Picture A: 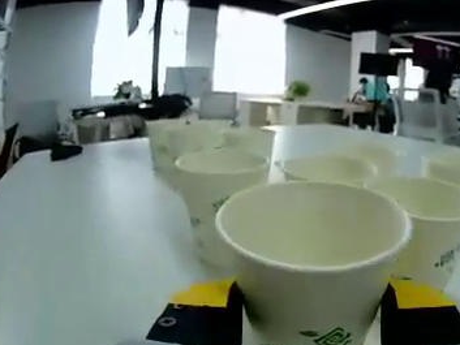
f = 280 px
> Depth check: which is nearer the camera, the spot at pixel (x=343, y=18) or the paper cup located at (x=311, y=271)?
the paper cup located at (x=311, y=271)
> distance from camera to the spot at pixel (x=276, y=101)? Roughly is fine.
approximately 4.4 m
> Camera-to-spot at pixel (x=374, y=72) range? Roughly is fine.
approximately 3.3 m
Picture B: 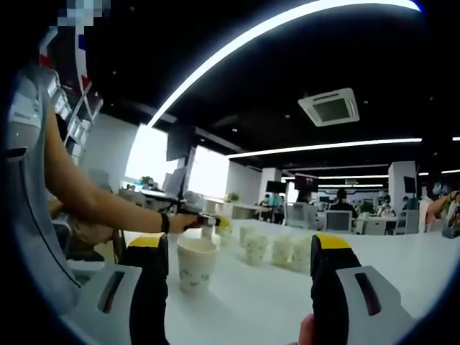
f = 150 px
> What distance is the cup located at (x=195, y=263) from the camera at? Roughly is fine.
approximately 0.2 m
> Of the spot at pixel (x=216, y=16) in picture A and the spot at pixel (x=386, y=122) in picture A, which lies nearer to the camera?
the spot at pixel (x=386, y=122) in picture A
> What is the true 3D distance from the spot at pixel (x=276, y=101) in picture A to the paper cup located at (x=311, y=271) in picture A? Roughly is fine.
approximately 4.6 m
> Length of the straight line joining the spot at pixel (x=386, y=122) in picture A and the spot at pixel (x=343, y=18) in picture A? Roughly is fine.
approximately 2.9 m
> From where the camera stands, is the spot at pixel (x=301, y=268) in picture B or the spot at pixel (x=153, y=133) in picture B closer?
the spot at pixel (x=301, y=268) in picture B
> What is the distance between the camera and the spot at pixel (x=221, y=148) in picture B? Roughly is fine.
approximately 6.0 m
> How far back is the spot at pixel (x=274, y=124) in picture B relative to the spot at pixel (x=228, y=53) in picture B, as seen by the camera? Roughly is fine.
approximately 2.1 m
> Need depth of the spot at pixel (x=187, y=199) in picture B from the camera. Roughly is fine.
approximately 0.5 m
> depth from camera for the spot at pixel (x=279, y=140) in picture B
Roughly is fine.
approximately 4.3 m
